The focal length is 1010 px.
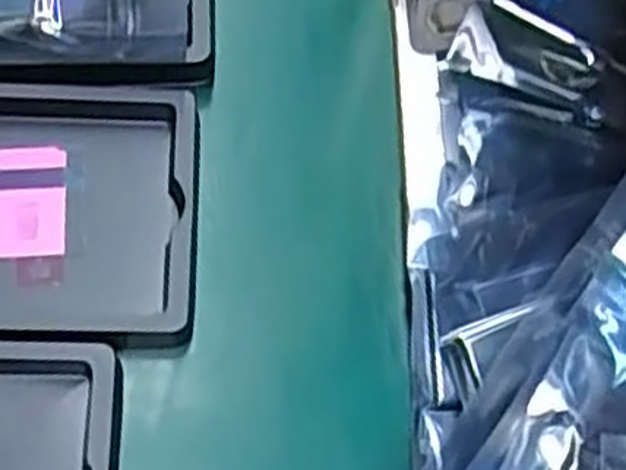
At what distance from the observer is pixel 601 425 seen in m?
0.289

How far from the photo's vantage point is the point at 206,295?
13.15 inches

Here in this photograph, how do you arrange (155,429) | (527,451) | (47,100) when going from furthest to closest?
(47,100) > (155,429) > (527,451)

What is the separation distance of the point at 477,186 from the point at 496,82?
5.5 cm

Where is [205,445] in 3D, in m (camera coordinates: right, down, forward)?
(-0.033, 0.064, 0.316)

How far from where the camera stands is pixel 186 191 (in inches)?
13.31

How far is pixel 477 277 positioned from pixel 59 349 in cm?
12.9

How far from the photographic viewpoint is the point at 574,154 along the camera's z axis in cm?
35.5

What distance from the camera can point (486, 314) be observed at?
1.012ft

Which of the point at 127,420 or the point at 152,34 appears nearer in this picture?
the point at 127,420

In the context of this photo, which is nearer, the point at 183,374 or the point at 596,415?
the point at 596,415

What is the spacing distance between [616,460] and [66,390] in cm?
16.1

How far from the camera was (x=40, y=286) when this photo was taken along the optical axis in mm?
327

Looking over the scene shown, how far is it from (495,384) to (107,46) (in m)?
0.171

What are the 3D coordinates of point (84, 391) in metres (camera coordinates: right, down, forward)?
(-0.071, 0.048, 0.314)

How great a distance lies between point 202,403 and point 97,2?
15.1cm

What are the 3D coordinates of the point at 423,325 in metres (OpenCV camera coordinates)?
(0.034, 0.028, 0.322)

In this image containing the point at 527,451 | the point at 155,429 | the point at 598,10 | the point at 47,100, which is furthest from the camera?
the point at 598,10

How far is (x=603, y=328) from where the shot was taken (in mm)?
291

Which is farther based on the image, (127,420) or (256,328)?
(256,328)

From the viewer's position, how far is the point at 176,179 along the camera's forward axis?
339 mm

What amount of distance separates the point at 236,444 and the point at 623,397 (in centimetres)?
11.6

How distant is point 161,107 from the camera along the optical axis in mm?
352
